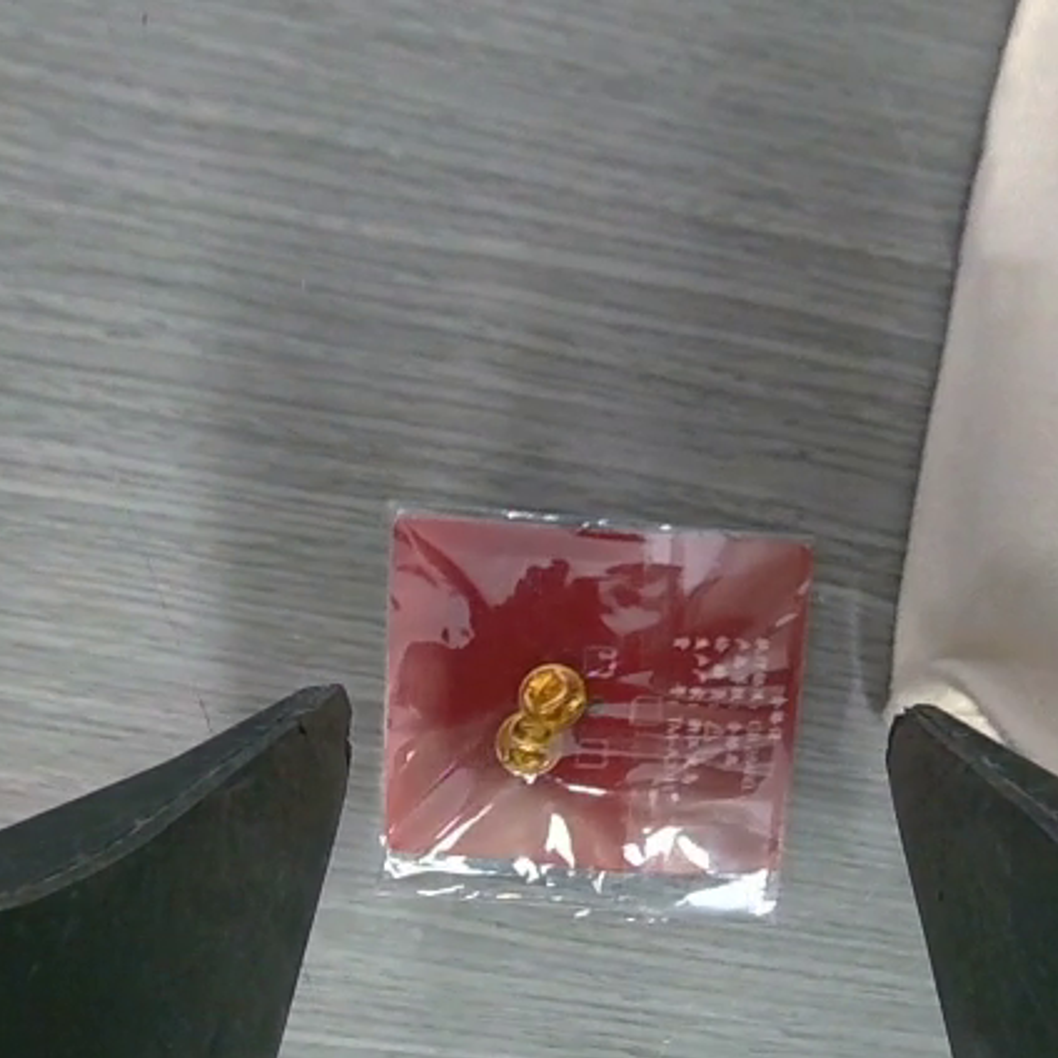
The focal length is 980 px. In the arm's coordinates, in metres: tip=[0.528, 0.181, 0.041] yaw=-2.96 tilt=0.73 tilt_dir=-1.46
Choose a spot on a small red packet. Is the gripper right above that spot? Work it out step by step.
Small red packet: pixel (660, 809)
Where the gripper would land: (610, 693)
Offset right in the image ~ 0.008 m
Offset up in the image ~ -0.022 m
Image right, in the arm's axes = (cos(yaw), sin(yaw)) = (cos(-2.96), sin(-2.96)) = (-0.984, -0.181)
Image up, in the arm's axes = (-sin(yaw), cos(yaw)) = (0.181, -0.984)
Move = offset right * image right + offset up * image up = 0.008 * (-0.984, -0.181) + (-0.022) * (0.181, -0.984) = (-0.012, 0.020) m
Target = tip + move = (0.528, 0.181) + (-0.012, 0.020) = (0.516, 0.201) m
Length of the move = sqrt((-0.012)**2 + 0.020**2) = 0.023 m
Lined up (within 0.02 m)? 0.023 >= 0.02, so no
